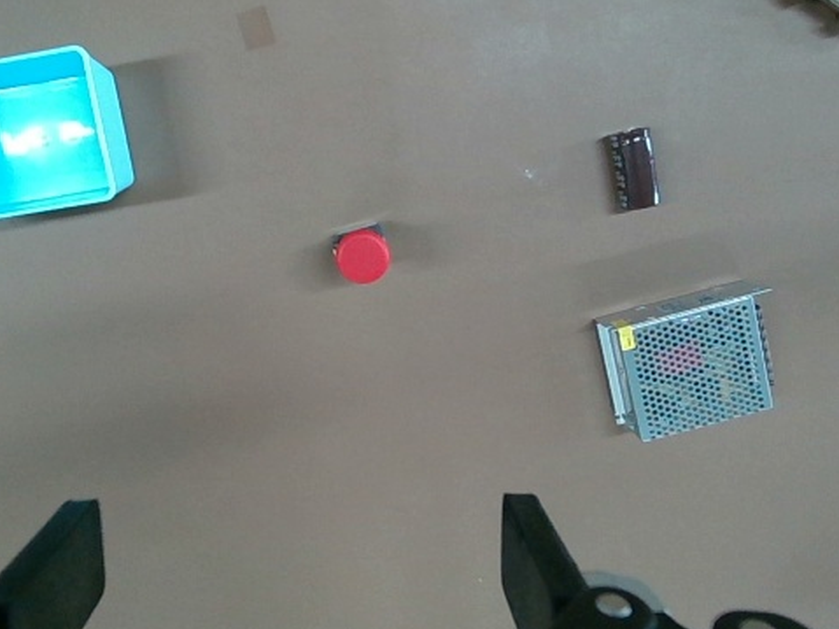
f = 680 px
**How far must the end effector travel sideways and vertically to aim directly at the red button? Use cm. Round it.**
2 centimeters to the right; 4 centimeters up.

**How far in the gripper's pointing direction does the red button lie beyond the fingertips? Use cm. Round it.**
33 centimeters.

